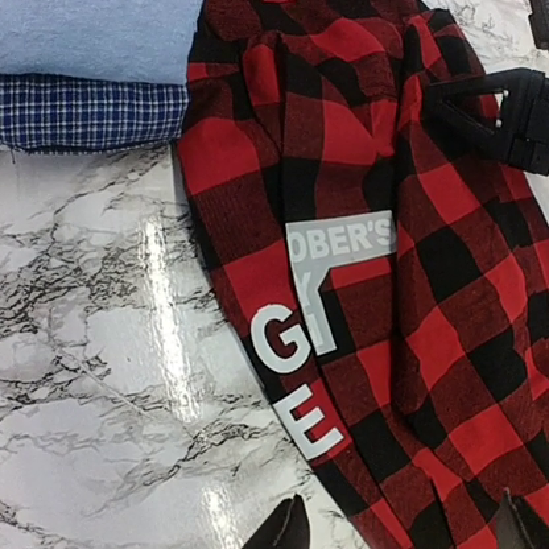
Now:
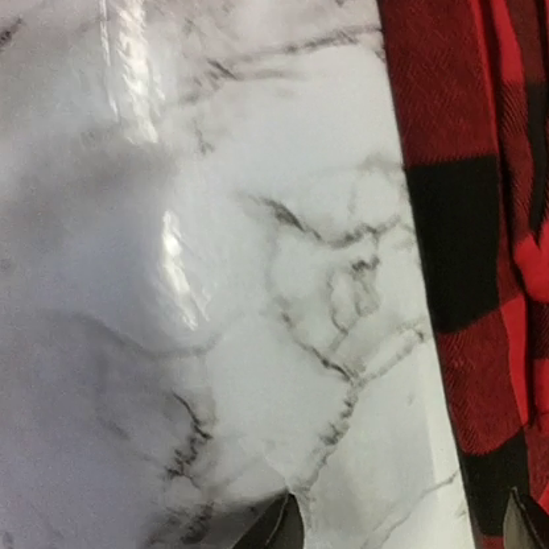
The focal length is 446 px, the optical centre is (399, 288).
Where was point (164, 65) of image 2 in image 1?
[292, 473]
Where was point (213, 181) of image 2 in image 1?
[312, 507]
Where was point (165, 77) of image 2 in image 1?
[293, 477]
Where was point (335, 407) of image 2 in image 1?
out of view
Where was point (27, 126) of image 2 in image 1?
[250, 496]
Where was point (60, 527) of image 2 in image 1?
out of view
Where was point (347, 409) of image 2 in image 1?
out of view
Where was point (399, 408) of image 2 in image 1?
out of view
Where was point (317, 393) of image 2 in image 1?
out of view
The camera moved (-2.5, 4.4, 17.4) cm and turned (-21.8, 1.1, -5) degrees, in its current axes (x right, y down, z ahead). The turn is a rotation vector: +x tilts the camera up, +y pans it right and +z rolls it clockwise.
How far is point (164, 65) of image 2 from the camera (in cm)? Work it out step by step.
In image 1: (292, 473)
Lens distortion: too large to triangulate
Depth by eye ≈ 6.4 cm
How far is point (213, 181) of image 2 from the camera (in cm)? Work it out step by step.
In image 1: (312, 507)
Lens distortion: too large to triangulate
Depth by eye ≈ 7.3 cm
